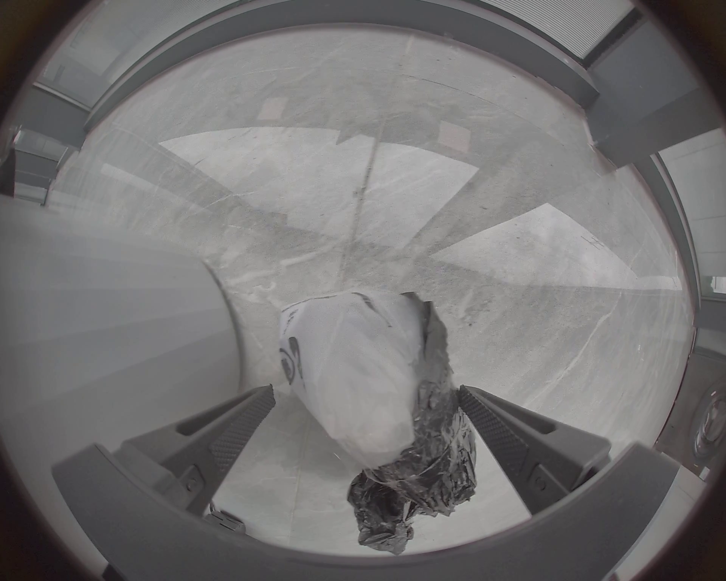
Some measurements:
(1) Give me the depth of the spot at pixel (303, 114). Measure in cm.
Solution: 13.9cm
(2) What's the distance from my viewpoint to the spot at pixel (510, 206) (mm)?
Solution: 135mm
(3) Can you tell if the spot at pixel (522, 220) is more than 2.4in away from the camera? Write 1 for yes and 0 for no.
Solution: 1
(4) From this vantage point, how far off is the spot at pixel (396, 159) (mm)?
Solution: 140mm
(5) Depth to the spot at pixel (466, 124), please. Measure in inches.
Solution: 5.2in
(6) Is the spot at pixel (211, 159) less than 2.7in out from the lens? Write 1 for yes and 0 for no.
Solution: 0
